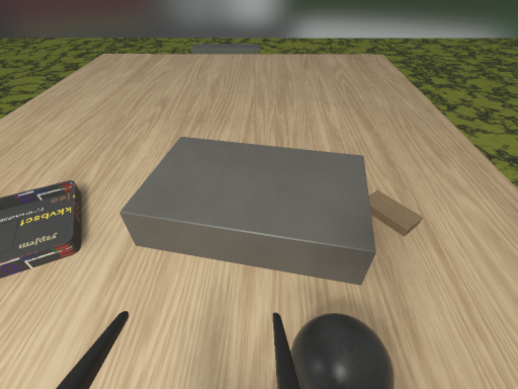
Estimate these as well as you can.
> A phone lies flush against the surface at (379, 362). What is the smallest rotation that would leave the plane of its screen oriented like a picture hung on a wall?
About 55°
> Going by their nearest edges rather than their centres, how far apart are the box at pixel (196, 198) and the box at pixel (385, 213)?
About 4 millimetres
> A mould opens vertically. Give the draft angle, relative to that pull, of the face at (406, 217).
About 90°
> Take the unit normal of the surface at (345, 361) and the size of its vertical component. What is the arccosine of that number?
About 11°
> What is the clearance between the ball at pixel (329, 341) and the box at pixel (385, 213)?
About 121 millimetres
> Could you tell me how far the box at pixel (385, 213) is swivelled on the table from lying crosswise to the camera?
About 53°
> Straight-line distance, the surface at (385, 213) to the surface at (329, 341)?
About 166 millimetres
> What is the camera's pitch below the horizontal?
About 42°
